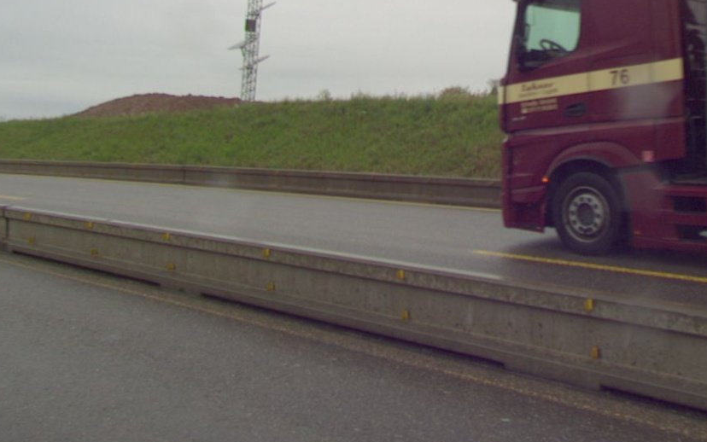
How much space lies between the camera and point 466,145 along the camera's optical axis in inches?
974

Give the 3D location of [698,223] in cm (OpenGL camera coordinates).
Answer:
(339, -5, -811)

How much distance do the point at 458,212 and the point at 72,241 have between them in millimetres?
6925

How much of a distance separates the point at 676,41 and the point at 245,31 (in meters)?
47.2

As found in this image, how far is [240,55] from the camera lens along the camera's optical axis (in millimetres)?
53472

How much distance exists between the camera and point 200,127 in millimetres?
37418

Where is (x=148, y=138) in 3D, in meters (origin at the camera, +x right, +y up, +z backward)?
(-8.74, 3.54, -38.44)

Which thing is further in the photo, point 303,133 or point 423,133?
point 303,133

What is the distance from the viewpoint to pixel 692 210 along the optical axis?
811 centimetres

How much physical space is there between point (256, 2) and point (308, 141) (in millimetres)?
25242

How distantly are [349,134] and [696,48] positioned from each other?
2223cm

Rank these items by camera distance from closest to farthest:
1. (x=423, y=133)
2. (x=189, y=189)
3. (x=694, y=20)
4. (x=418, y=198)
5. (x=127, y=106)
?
(x=694, y=20)
(x=418, y=198)
(x=189, y=189)
(x=423, y=133)
(x=127, y=106)

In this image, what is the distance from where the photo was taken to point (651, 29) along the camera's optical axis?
831 cm

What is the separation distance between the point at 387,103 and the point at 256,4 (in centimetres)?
2493

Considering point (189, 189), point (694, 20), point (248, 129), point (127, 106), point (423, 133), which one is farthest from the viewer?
point (127, 106)

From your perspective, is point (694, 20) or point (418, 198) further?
point (418, 198)

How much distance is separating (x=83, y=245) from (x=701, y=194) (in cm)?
626

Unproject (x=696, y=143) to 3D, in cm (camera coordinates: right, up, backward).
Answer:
(336, 71, -798)

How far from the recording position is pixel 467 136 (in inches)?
998

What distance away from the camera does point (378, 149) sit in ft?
90.0

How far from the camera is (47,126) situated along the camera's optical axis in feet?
156

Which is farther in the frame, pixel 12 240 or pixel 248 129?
pixel 248 129

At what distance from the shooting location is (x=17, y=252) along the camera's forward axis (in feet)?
34.0
